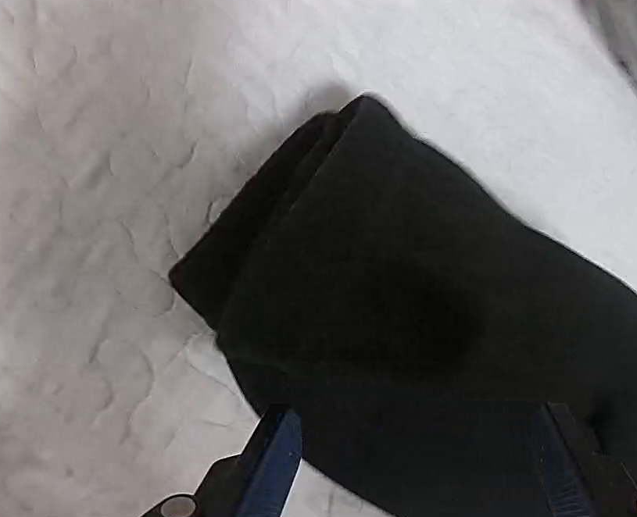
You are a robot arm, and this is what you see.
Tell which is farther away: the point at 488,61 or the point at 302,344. The point at 488,61
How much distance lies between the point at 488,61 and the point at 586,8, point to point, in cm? ~19.6 centimetres
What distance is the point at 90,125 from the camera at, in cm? ~14.9 centimetres
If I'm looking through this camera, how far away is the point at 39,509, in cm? ~12.9 centimetres
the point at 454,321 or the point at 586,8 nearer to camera The point at 454,321
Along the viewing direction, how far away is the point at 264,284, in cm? ~15.6 centimetres
